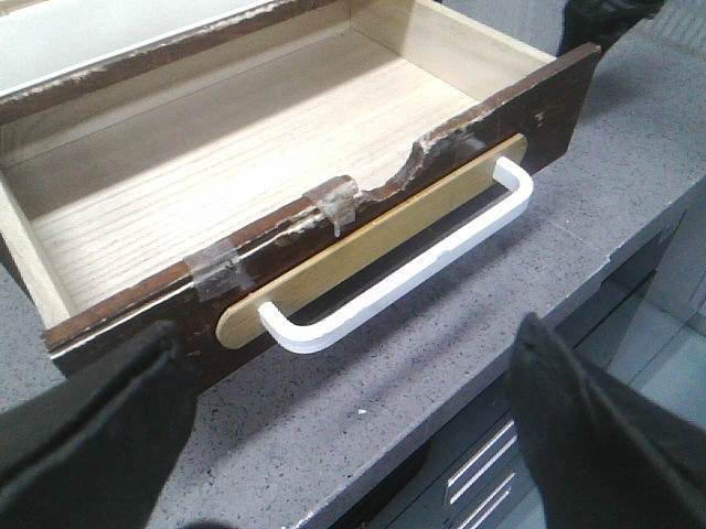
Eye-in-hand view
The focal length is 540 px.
depth at the spot at (289,348)	23.7 centimetres
the spot at (331,508) distance from viewpoint	33.4 centimetres
extra camera distance the spot at (588,114) compared to the spot at (303,417)	20.6 centimetres
depth of the spot at (490,66)	37.0 centimetres
the spot at (449,335) z-depth	40.1 centimetres
the spot at (567,228) depth (from camera)	46.3 centimetres
3D distance between the spot at (289,348) and the spot at (490,66)	24.5 centimetres
